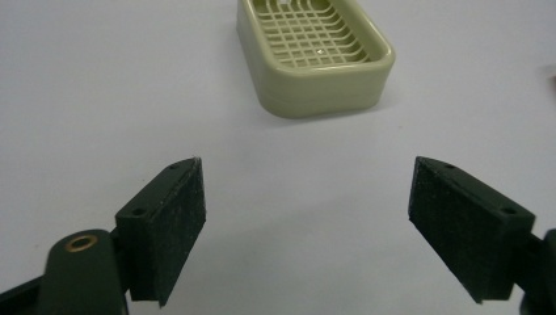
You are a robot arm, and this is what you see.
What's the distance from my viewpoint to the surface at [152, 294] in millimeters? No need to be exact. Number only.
68
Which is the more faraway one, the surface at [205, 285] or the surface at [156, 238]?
surface at [205, 285]
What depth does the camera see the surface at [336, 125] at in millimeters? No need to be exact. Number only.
181
